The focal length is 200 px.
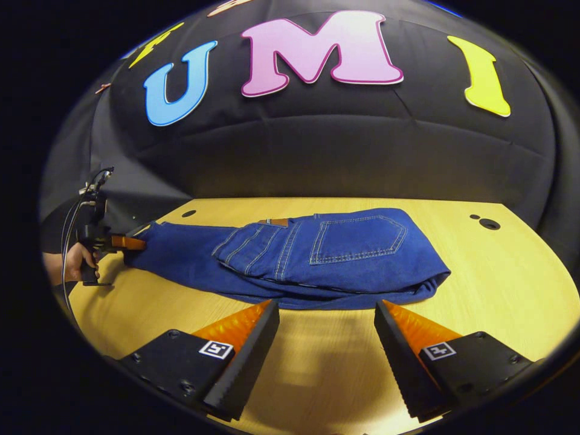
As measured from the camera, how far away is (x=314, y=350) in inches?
5.59

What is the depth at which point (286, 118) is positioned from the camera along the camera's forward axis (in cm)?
39.4

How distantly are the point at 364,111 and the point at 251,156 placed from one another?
0.312 meters

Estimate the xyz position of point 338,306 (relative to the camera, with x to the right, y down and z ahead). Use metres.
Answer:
(0.050, 0.112, 0.187)

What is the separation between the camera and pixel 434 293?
0.536 feet

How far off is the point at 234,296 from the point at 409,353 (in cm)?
22.1

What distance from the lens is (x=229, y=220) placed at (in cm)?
47.8

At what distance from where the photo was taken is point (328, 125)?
378mm

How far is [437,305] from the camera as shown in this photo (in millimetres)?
151

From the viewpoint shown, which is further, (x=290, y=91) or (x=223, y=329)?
(x=290, y=91)

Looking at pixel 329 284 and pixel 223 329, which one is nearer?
pixel 223 329

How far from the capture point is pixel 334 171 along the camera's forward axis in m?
0.455

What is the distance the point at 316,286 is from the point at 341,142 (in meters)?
0.351

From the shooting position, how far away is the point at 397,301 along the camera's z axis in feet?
0.554

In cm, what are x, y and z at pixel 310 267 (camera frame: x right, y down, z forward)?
(2.4, 6.9, 22.6)

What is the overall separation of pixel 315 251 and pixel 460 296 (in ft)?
0.679

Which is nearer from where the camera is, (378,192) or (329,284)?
(329,284)

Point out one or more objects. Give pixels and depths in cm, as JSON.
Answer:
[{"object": "jeans", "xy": [321, 253], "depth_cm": 24.3}]
